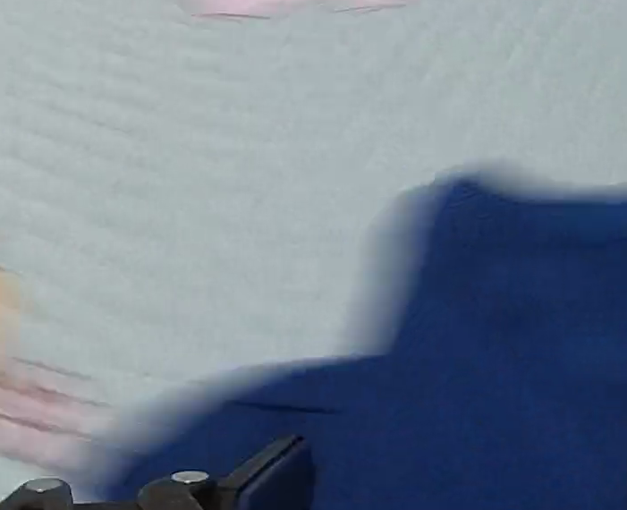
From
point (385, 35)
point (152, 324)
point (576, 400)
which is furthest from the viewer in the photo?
point (385, 35)

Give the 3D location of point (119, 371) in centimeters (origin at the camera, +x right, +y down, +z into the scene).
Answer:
(-6.3, 3.6, 20.5)

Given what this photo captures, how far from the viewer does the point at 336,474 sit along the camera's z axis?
16.1 centimetres

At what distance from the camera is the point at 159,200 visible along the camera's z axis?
0.251m

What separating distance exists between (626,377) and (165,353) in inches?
5.51

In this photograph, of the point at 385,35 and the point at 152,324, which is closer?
the point at 152,324

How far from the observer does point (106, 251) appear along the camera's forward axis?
238 millimetres

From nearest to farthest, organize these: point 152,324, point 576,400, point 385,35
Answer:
point 576,400, point 152,324, point 385,35

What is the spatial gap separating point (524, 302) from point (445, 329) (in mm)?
26

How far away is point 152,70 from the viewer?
310 mm

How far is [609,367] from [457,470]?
0.184ft

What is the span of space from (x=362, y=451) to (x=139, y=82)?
0.214m

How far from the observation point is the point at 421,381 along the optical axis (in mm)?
181

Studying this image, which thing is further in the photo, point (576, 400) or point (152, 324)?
point (152, 324)

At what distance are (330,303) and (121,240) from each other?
0.283ft

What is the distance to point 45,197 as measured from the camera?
10.34 inches

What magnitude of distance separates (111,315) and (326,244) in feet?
0.256

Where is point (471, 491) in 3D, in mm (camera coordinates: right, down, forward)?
(37, 58, 150)

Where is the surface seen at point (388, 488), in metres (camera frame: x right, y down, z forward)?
(0.017, 0.057, 0.156)

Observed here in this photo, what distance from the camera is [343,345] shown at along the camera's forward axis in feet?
0.651

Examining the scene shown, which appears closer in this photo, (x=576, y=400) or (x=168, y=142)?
(x=576, y=400)

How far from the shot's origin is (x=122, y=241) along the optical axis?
9.48 inches

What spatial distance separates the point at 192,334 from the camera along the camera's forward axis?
0.689ft
